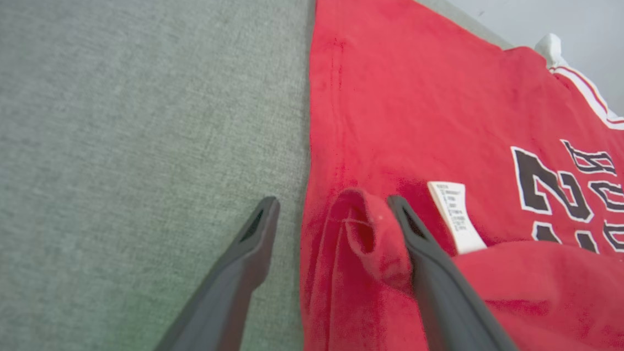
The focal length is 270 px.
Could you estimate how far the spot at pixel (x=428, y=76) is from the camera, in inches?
6.8in, roughly.
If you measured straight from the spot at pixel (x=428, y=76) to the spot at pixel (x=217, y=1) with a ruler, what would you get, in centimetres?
13.1cm or so.
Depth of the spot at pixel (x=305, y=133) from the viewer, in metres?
The camera is 0.128m from the spot at pixel (x=305, y=133).
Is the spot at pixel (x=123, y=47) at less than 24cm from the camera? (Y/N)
Y.
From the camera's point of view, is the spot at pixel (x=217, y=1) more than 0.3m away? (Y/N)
N.
